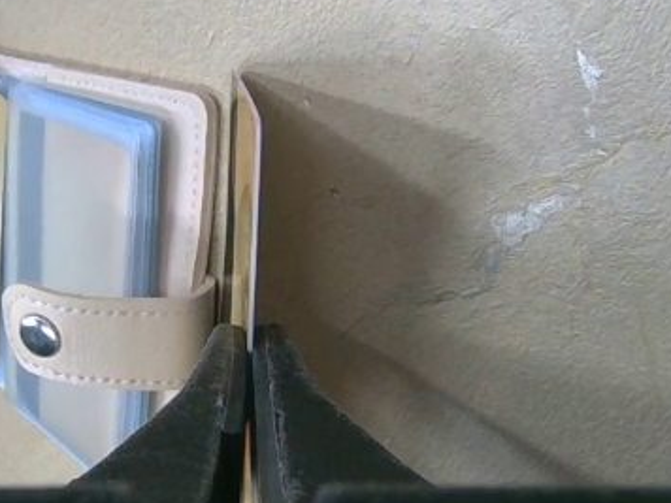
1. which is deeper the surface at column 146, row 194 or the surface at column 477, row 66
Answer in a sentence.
The more distant is the surface at column 146, row 194.
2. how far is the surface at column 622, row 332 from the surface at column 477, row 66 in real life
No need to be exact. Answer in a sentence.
It comes to 5 cm.
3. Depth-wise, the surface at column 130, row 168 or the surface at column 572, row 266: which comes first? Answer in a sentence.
The surface at column 572, row 266 is nearer.
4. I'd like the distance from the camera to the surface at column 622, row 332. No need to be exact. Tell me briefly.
13 cm or so.
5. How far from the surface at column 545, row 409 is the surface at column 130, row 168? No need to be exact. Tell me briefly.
Somewhere around 10 cm.
